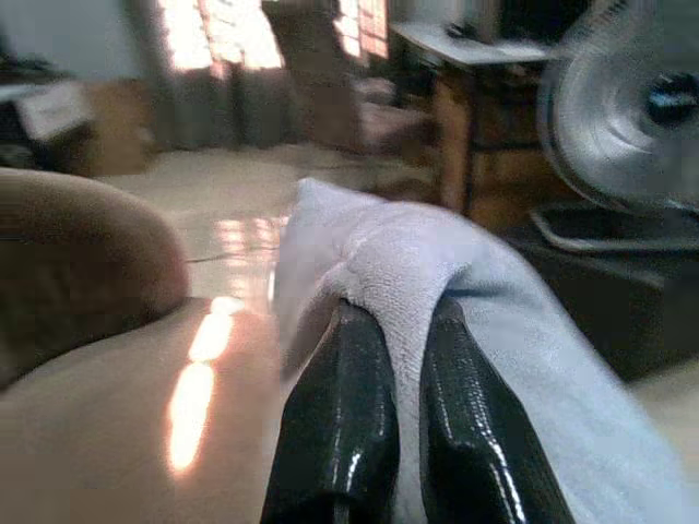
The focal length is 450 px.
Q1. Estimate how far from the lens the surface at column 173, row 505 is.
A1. 19.2 inches

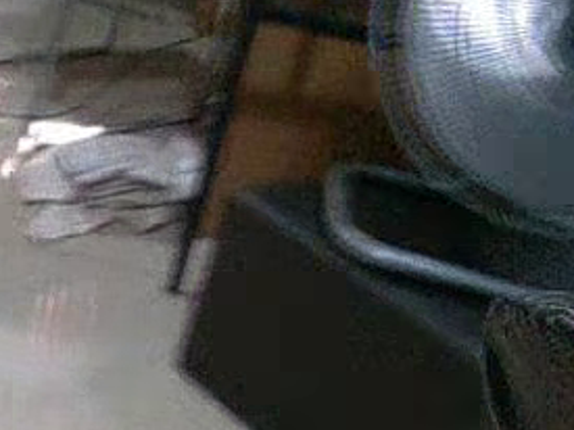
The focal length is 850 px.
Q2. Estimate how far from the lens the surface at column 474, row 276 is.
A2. 37.8 inches

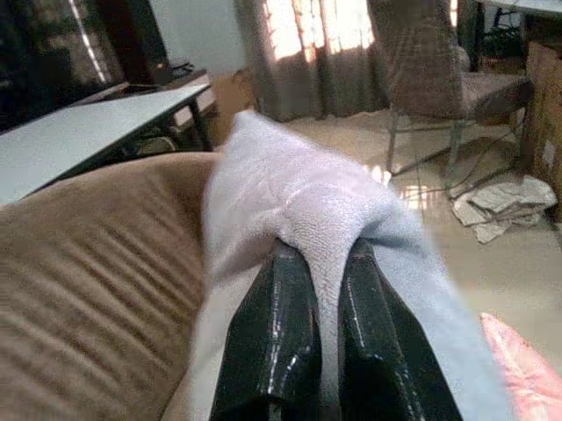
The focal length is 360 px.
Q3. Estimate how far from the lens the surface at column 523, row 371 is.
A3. 22.0 inches

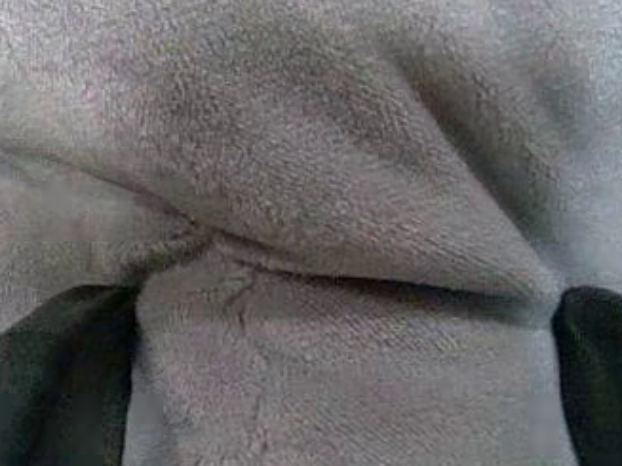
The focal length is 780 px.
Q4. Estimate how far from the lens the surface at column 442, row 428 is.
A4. 3.4 inches

